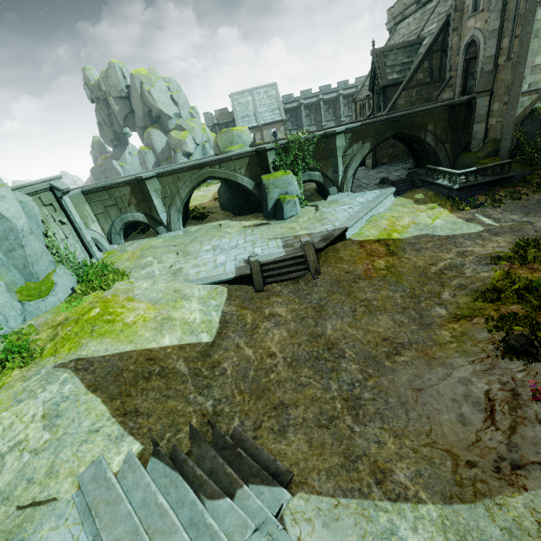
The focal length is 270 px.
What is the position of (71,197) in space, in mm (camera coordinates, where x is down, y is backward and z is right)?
(-5242, -19391, -14270)

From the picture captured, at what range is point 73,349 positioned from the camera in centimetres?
963

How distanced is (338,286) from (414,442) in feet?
23.1

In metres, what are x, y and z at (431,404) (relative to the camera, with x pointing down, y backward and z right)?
(3.58, -7.23, 4.30)

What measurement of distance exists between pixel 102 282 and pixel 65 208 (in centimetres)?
871

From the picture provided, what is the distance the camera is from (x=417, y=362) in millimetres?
8672

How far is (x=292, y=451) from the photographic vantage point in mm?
6945

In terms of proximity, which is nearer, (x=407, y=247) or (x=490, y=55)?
(x=407, y=247)

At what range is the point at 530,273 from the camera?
10.7m

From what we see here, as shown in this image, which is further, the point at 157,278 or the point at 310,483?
the point at 157,278

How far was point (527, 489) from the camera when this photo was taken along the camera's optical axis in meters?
4.88

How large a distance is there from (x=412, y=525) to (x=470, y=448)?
6.81 feet

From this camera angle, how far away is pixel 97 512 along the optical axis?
567cm

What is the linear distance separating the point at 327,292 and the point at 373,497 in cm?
776

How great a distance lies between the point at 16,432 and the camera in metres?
7.45

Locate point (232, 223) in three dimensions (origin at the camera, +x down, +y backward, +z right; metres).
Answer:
(-3.79, -21.83, -3.04)

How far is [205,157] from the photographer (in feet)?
76.2

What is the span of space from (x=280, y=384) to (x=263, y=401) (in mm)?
792

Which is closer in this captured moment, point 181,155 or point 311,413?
point 311,413

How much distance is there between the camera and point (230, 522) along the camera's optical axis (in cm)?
543

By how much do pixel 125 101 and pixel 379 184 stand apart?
49.7 metres

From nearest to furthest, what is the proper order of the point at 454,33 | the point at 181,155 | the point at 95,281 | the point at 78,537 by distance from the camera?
the point at 78,537
the point at 95,281
the point at 454,33
the point at 181,155

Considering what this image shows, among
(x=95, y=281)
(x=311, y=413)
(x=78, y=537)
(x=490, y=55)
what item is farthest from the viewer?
(x=490, y=55)
